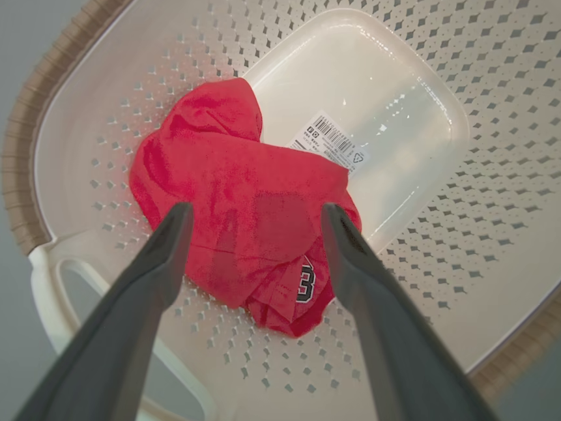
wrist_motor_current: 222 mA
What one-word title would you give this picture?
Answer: Laundry
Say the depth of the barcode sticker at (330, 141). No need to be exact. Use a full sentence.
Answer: The estimated depth of the barcode sticker at (330, 141) from the camera is 12 inches.
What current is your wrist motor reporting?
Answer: My wrist motor is reporting 222 mA.
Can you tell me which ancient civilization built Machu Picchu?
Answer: Machu Picchu was built by the Inca.
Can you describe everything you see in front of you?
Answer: I'm looking down into a pale basket with small holes all over its sides and bottom. A crumpled red piece of fabric with a dark and white marking lies inside, next to a clear plastic container with a barcode label. Two dark gripper fingers reach in from the bottom of the view.
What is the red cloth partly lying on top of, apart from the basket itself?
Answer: It is partly lying on a clear plastic container.
